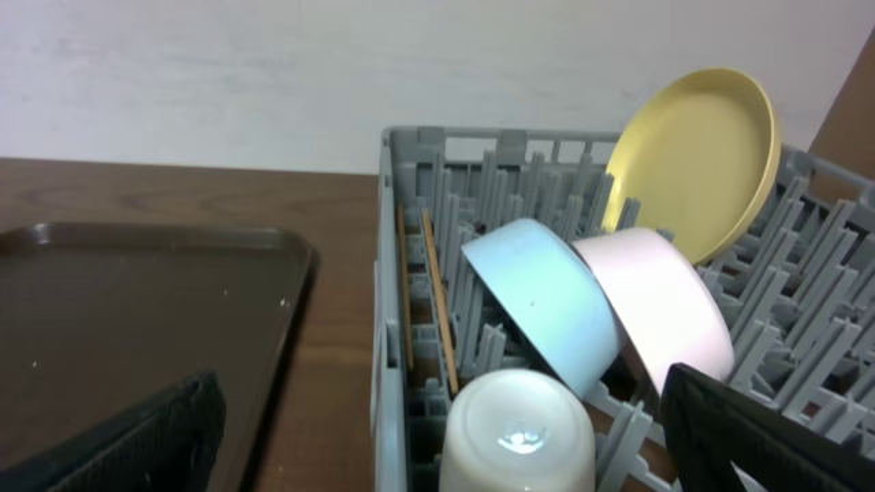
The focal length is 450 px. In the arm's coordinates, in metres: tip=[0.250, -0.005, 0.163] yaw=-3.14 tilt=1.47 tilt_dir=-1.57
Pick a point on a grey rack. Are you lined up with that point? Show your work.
Grey rack: at (390, 315)
Going straight down, the gripper lands: below the image
Gap right in the image: about -0.020 m
Gap up in the image: about 0.110 m
Image right, in the arm's axes = (cos(yaw), sin(yaw)) = (cos(-3.14), sin(-3.14)) = (-1.000, -0.002)
Image up, in the arm's axes = (-sin(yaw), cos(yaw)) = (0.002, -1.000)
Move = gap right * image right + gap up * image up = -0.020 * (-1.000, -0.002) + 0.110 * (0.002, -1.000) = (0.020, -0.110) m
Target = tip + move = (0.250, -0.005) + (0.020, -0.110) = (0.270, -0.115) m
Distance to move = sqrt(0.020^2 + (-0.110)^2) = 0.112 m
Lined up (within 0.02 m)? 0.112 >= 0.02, so no
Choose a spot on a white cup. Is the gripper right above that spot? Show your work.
White cup: at (520, 431)
Going straight down, the gripper lands: below the image
Gap right in the image: about 0.035 m
Gap up in the image: about 0.046 m
Image right, in the arm's axes = (cos(yaw), sin(yaw)) = (cos(-3.14), sin(-3.14)) = (-1.000, -0.002)
Image up, in the arm's axes = (-sin(yaw), cos(yaw)) = (0.002, -1.000)
Move = gap right * image right + gap up * image up = 0.035 * (-1.000, -0.002) + 0.046 * (0.002, -1.000) = (-0.035, -0.046) m
Target = tip + move = (0.250, -0.005) + (-0.035, -0.046) = (0.215, -0.051) m
Distance to move = sqrt((-0.035)^2 + (-0.046)^2) = 0.058 m
Lined up (within 0.02 m)? 0.058 >= 0.02, so no
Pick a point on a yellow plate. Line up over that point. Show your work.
Yellow plate: at (695, 161)
Going straight down, the gripper lands: below the image
Gap right in the image: about 0.225 m
Gap up in the image: about 0.304 m
Image right, in the arm's axes = (cos(yaw), sin(yaw)) = (cos(-3.14), sin(-3.14)) = (-1.000, -0.002)
Image up, in the arm's axes = (-sin(yaw), cos(yaw)) = (0.002, -1.000)
Move = gap right * image right + gap up * image up = 0.225 * (-1.000, -0.002) + 0.304 * (0.002, -1.000) = (-0.224, -0.304) m
Target = tip + move = (0.250, -0.005) + (-0.224, -0.304) = (0.026, -0.309) m
Distance to move = sqrt((-0.224)^2 + (-0.304)^2) = 0.378 m
Lined up to begin with (within 0.02 m)? 0.378 >= 0.02, so no
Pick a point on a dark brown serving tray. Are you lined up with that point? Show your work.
Dark brown serving tray: at (123, 315)
Going straight down, the gripper lands: below the image
Gap right in the image: about -0.239 m
Gap up in the image: about 0.202 m
Image right, in the arm's axes = (cos(yaw), sin(yaw)) = (cos(-3.14), sin(-3.14)) = (-1.000, -0.002)
Image up, in the arm's axes = (-sin(yaw), cos(yaw)) = (0.002, -1.000)
Move = gap right * image right + gap up * image up = -0.239 * (-1.000, -0.002) + 0.202 * (0.002, -1.000) = (0.239, -0.202) m
Target = tip + move = (0.250, -0.005) + (0.239, -0.202) = (0.489, -0.207) m
Distance to move = sqrt(0.239^2 + (-0.202)^2) = 0.313 m
Lined up (within 0.02 m)? 0.313 >= 0.02, so no
